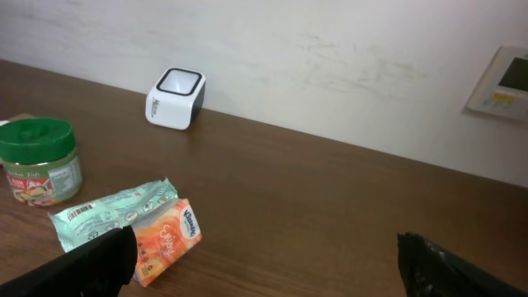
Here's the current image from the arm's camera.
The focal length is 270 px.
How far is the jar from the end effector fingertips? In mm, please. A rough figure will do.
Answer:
295 millimeters
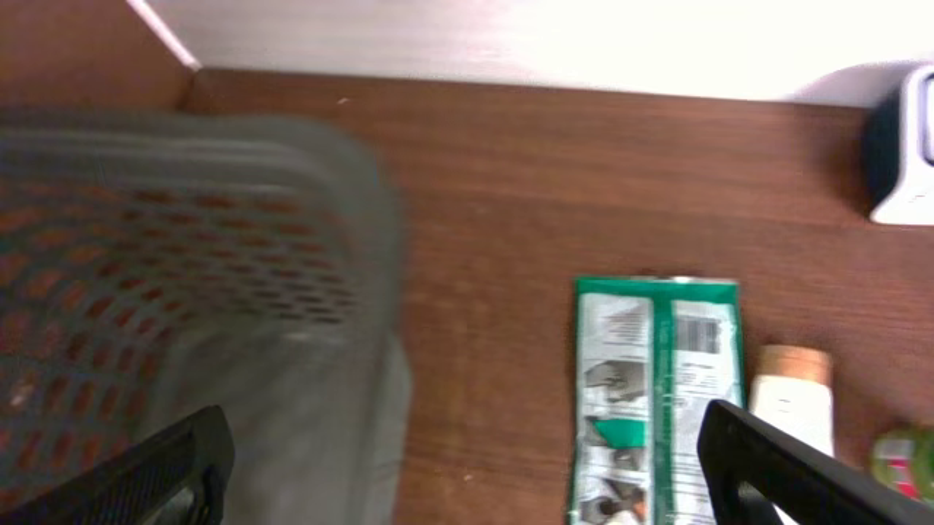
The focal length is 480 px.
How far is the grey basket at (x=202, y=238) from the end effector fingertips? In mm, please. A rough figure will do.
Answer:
261 millimeters
